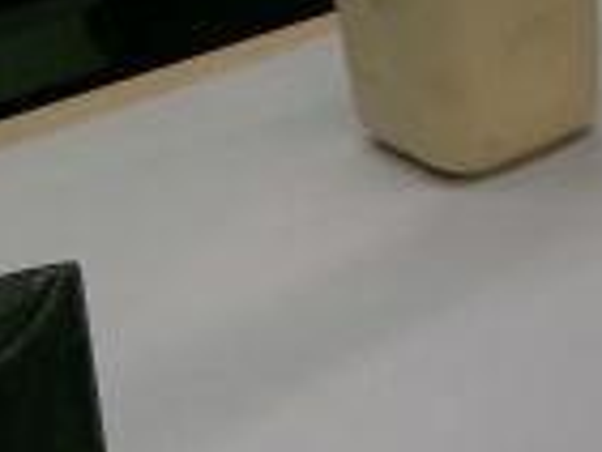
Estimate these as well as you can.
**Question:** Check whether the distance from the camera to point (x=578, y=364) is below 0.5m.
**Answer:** yes

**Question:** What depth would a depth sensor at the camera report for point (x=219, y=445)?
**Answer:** 0.251m

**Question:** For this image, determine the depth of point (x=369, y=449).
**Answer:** 0.238m

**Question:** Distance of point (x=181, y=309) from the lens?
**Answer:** 0.315m

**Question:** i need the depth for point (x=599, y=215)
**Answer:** 0.318m

